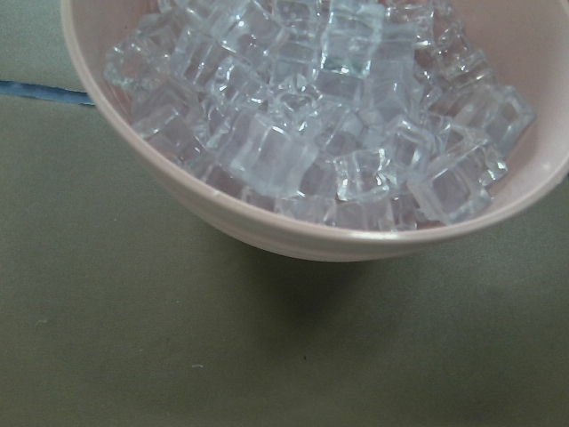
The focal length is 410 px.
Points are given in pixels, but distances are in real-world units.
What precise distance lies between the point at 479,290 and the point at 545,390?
5.6cm

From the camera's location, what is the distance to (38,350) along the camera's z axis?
18.1cm

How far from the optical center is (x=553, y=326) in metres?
0.22

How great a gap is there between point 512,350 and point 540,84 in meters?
0.13

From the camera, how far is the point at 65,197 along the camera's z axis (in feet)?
0.69

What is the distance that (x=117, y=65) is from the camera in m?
0.16

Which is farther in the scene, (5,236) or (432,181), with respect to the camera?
(5,236)

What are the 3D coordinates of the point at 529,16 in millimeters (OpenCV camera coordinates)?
(115, -94, 193)

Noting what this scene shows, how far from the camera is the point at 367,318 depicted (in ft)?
0.68

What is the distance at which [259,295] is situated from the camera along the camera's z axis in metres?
0.20

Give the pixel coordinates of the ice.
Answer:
(311,116)

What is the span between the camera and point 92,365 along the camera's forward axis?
0.18m

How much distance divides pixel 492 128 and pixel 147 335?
0.18 metres

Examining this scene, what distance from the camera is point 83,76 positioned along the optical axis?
0.13m

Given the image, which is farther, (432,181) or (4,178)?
(4,178)

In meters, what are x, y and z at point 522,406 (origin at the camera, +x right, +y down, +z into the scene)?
(0.116, 0.093, 0.201)

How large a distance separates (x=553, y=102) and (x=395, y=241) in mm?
113

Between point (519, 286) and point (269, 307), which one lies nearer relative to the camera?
point (269, 307)
